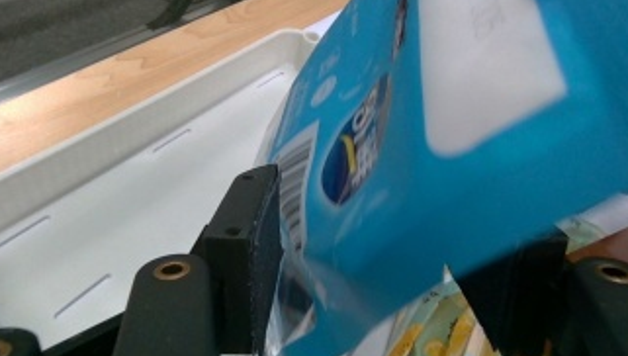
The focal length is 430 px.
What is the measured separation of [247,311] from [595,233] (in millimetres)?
327

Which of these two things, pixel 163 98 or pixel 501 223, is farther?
pixel 163 98

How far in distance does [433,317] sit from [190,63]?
0.314 m

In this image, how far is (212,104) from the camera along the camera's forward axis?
352mm

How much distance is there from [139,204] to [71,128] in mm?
103

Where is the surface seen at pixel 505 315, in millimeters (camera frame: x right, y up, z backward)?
(37, -27, -80)

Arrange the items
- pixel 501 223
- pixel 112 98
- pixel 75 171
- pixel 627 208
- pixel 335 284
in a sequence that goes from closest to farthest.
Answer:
pixel 501 223, pixel 335 284, pixel 75 171, pixel 112 98, pixel 627 208

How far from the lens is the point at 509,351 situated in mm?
81

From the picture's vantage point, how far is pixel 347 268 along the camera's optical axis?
0.291ft

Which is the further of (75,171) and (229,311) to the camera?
(75,171)

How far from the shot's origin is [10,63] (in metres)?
1.180

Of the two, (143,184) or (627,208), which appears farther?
(627,208)

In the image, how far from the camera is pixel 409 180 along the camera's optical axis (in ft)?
0.250

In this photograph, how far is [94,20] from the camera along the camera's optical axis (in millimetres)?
1368

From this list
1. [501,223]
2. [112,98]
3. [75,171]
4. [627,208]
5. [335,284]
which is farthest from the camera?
[627,208]

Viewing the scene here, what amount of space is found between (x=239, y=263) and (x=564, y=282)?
0.193 ft

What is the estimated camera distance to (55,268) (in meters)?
0.245

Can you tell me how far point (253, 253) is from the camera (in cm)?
7.8

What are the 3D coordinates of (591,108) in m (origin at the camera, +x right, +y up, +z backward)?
(0.038, 0.009, -0.057)

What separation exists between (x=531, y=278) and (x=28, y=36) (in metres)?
1.525

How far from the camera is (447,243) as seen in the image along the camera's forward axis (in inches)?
2.83

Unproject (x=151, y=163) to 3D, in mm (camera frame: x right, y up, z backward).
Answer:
(-116, 10, -305)

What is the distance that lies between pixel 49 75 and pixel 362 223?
1.354 m
